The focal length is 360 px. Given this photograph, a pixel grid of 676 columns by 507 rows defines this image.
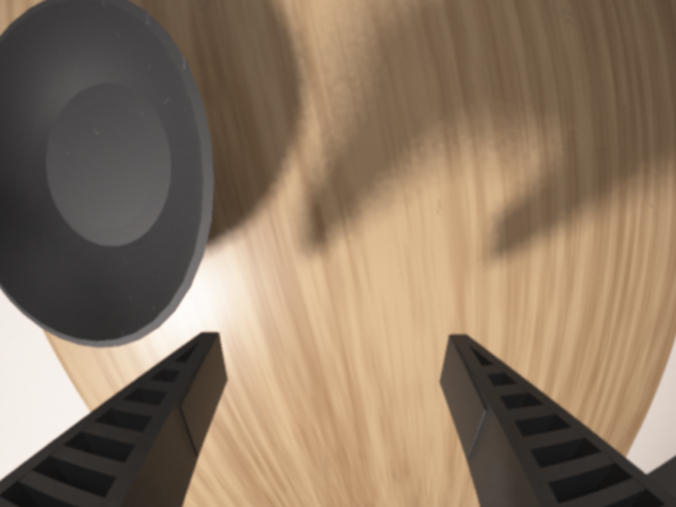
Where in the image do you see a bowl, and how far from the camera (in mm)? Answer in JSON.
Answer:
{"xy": [87, 169], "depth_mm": 121}

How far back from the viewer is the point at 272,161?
124 mm

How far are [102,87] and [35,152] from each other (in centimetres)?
4.6

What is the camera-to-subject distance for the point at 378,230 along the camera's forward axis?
0.132 metres

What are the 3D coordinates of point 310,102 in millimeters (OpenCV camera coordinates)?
(-9, -52, 117)

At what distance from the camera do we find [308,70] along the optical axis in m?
0.113

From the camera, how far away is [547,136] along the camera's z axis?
117 mm

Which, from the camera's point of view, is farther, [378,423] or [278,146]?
[378,423]

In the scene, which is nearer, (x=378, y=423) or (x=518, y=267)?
(x=518, y=267)

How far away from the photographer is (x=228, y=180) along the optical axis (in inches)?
4.99

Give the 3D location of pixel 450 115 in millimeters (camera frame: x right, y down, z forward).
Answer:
(40, -49, 117)

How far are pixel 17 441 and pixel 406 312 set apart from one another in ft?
1.223

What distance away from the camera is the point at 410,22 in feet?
0.346

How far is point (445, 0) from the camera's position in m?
0.102

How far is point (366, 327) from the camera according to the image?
147 mm

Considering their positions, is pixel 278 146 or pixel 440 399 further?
pixel 440 399

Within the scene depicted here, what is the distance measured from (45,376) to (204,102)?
0.205m

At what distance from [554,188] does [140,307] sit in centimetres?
16.5
